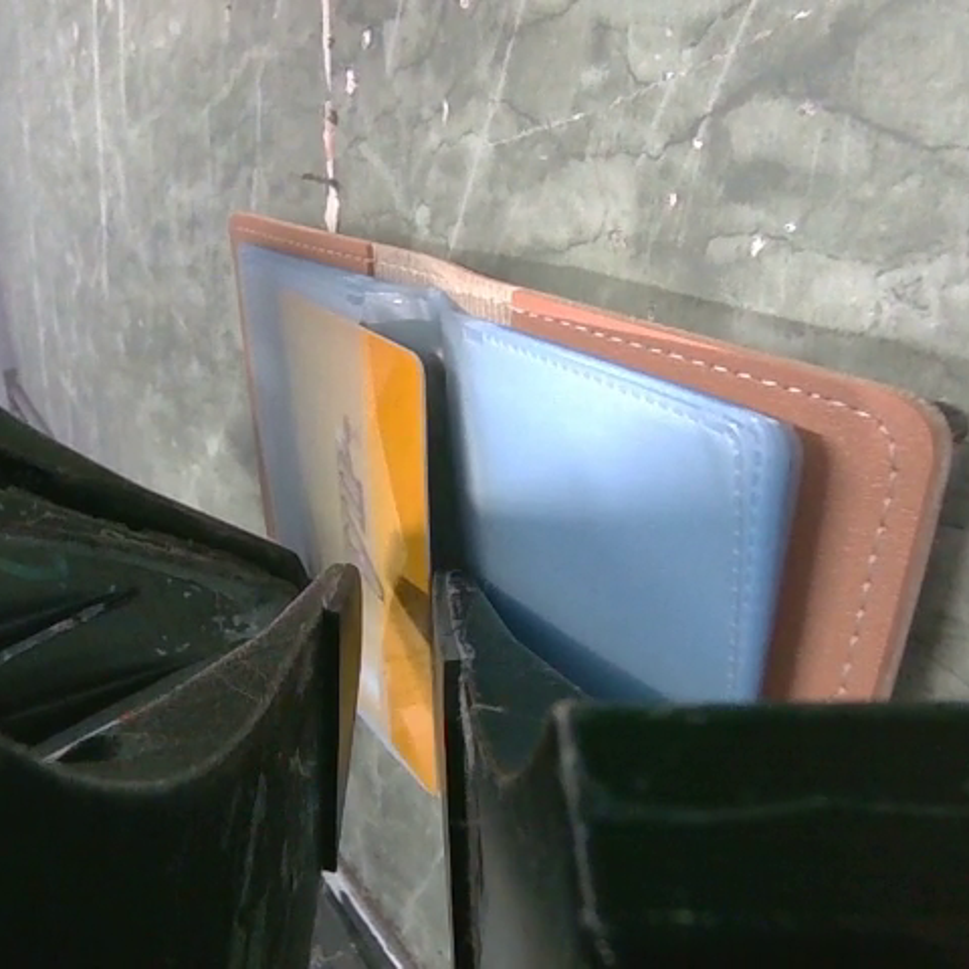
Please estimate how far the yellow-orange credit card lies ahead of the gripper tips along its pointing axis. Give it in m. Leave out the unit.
0.03

